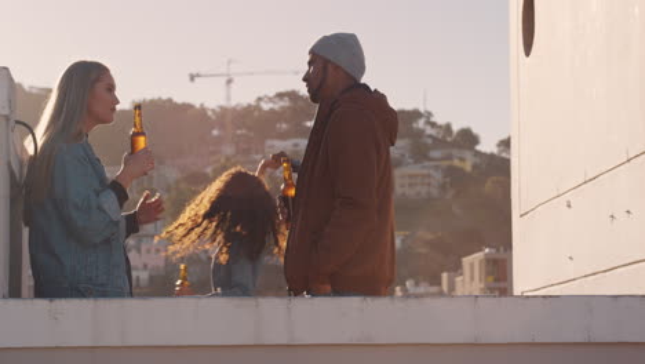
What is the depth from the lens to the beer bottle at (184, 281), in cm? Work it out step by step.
Edge pixels: (182, 263), (182, 296)
True size across the line of sight ≈ 16.6 cm
Apparent size = 296 - 263 = 33 px
Focal length ≈ 1350 px
Depth = focal length × true size / apparent size = 1350 × 16.6 / 33 = 679.1 cm
